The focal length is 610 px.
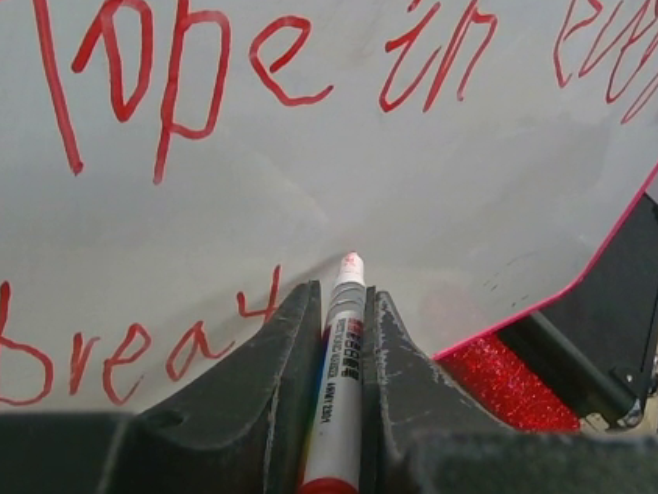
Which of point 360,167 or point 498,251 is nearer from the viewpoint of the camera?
point 360,167

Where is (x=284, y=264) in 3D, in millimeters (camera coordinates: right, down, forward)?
(-14, 5, 204)

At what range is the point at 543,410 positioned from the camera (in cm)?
39.5

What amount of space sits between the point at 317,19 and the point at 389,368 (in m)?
0.087

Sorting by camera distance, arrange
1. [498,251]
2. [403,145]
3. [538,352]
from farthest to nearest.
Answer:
1. [538,352]
2. [498,251]
3. [403,145]

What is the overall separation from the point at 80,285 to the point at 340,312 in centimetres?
7.1

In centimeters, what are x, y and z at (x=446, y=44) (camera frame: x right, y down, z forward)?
(3.4, -5.9, 17.0)

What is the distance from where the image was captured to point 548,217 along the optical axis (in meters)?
0.297

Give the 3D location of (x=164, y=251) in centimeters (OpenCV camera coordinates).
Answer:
(-4.4, 0.1, 16.9)

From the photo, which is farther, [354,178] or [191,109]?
[354,178]

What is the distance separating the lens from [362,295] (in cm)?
14.4

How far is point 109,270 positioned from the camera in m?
0.163

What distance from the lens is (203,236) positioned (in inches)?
6.82

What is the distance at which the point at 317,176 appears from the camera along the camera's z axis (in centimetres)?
18.1

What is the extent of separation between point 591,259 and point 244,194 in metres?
0.290

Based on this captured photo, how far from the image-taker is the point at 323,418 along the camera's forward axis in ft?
0.327

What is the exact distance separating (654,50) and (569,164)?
60 millimetres

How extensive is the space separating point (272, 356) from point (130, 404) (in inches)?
5.23

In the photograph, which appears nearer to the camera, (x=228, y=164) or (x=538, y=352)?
(x=228, y=164)

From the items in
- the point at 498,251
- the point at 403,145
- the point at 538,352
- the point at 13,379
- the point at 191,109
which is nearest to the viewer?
the point at 191,109

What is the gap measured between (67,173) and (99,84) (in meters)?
0.023

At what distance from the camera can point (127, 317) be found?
0.180 meters

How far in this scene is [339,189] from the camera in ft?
0.627
